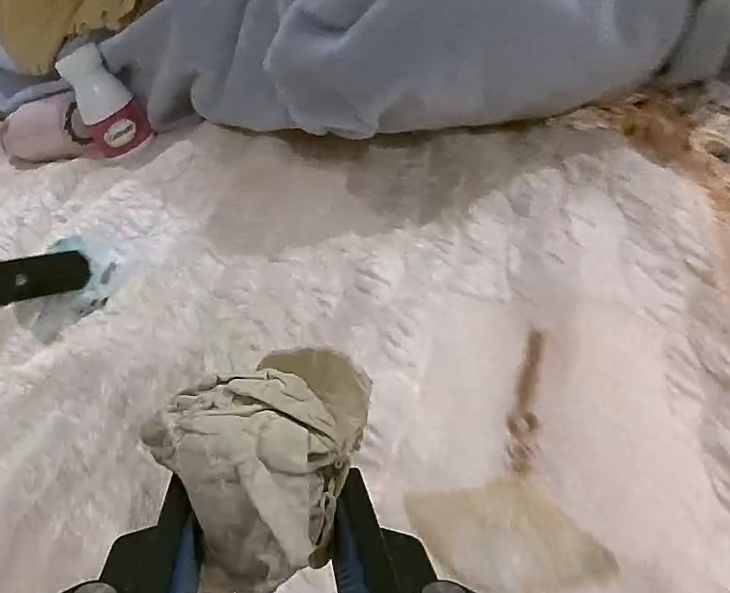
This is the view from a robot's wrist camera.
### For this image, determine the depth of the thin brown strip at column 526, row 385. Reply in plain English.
The camera is separated from the thin brown strip at column 526, row 385 by 20.6 centimetres.

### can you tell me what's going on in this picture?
a gripper is holding a crumpled beige-grey piece of material over a pale, textured bedspread-like surface, with a bunched fabric and a few small items toward the back.

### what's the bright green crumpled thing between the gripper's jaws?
it's beige-grey, not bright green

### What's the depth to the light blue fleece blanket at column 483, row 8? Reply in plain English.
Judging by eye, the light blue fleece blanket at column 483, row 8 is 24.2 centimetres from the camera.

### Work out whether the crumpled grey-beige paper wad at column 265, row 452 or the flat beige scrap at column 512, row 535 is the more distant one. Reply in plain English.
Of the crumpled grey-beige paper wad at column 265, row 452 and the flat beige scrap at column 512, row 535, the camera is farther from the flat beige scrap.

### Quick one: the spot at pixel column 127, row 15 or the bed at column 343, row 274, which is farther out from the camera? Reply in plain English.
Out of the bed at column 343, row 274 and the spot at pixel column 127, row 15, the one further from the camera is the spot at pixel column 127, row 15.

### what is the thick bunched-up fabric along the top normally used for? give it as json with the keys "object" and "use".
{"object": "blanket", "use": "keeping warm, usually in bed"}

